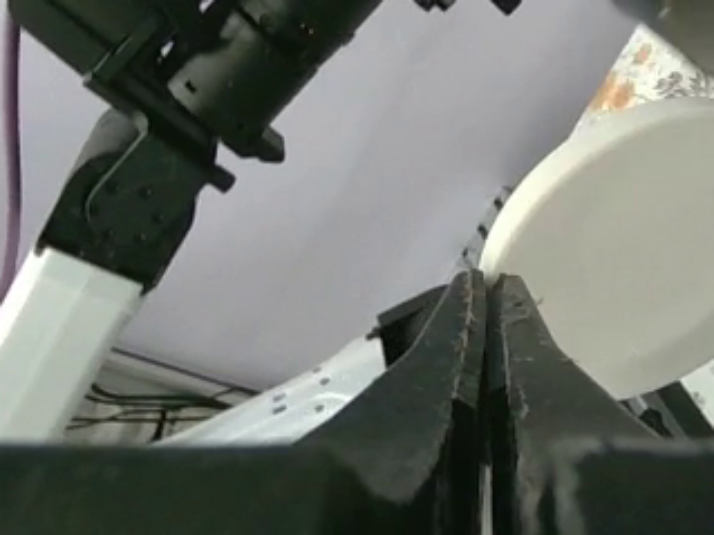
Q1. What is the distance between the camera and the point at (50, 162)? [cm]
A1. Around 75.8 centimeters.

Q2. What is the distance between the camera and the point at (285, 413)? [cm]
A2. Around 51.7 centimeters.

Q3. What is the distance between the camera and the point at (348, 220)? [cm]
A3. Around 81.3 centimeters.

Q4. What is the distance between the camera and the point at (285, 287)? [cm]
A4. Around 84.0 centimeters.

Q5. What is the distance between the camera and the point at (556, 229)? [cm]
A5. Around 15.1 centimeters.

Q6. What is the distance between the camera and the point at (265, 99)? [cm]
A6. Around 40.5 centimeters.

